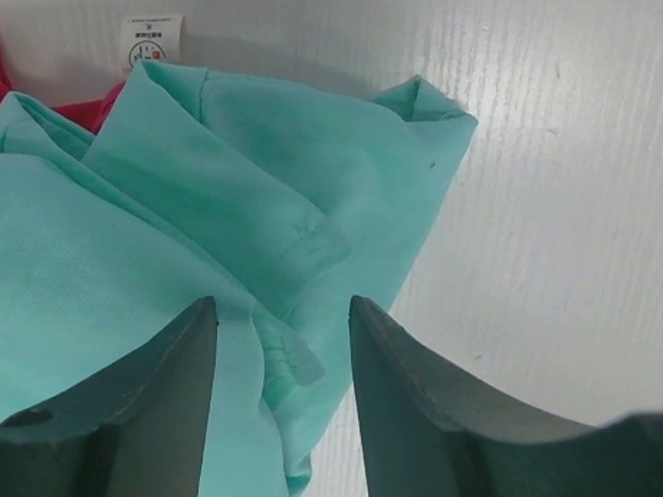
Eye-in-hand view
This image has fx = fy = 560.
Pixel (153, 247) is at a depth of 0.162 m.
Along the camera's viewing axis, pixel (13, 346) is 0.170 m out.
Of pixel (75, 147) and pixel (452, 308), the one with the larger depth is pixel (452, 308).
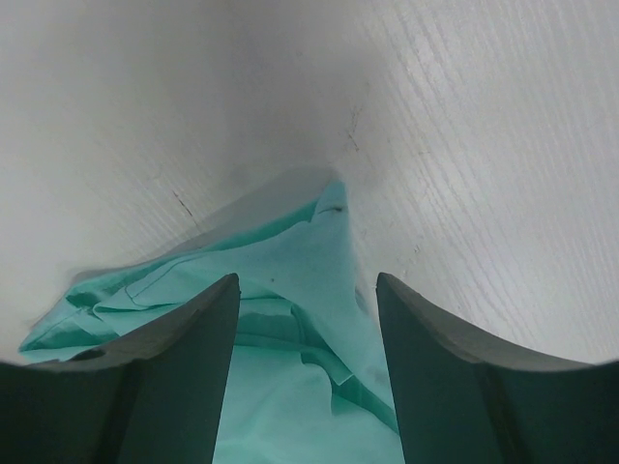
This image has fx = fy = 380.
Pixel (324, 448) is at a depth of 0.228 m.
Along the camera's viewing axis, pixel (177, 412) is 0.081 m out.
Of pixel (192, 429) and pixel (284, 206), the one with the larger depth is pixel (284, 206).
